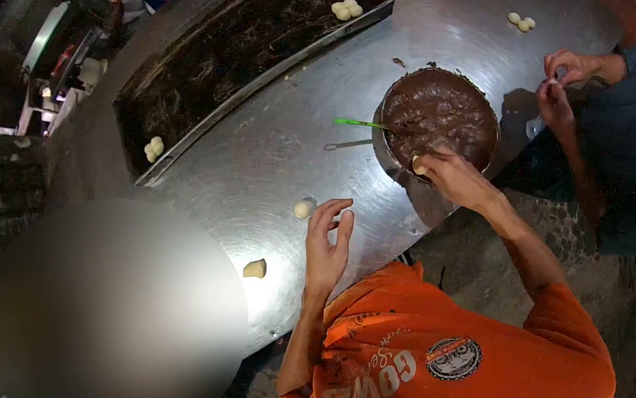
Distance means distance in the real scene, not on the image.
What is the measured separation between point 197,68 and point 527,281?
88.1cm

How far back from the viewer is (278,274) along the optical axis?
55.6 cm

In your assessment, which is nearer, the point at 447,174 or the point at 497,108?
the point at 447,174

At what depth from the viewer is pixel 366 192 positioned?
1.734 feet

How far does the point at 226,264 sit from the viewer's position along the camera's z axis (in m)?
0.588

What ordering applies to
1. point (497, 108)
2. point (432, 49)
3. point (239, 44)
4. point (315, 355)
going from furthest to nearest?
point (239, 44) → point (432, 49) → point (497, 108) → point (315, 355)

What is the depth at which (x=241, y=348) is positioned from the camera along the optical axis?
1.940 ft

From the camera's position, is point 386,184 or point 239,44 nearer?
point 386,184

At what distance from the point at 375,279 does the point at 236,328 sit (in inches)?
15.35

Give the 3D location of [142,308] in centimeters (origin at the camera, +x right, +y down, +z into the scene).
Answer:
(-57.4, 33.1, 64.3)

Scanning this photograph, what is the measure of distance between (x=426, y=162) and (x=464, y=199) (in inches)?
3.72

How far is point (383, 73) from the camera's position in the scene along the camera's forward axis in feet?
1.725

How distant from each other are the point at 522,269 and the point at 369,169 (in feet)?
1.149

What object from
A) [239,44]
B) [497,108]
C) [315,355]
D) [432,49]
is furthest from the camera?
[239,44]

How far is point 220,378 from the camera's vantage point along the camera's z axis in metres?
0.614

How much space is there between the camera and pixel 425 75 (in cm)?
46.5

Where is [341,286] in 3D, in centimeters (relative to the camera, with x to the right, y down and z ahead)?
(5.0, 19.1, 54.7)

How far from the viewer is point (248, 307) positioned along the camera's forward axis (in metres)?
0.573

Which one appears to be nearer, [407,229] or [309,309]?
[309,309]

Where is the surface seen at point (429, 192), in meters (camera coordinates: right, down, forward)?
(0.227, -0.015, 0.501)

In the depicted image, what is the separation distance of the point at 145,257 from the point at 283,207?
462 millimetres

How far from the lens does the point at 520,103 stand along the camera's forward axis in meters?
0.465

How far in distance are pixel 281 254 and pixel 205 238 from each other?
0.674 feet
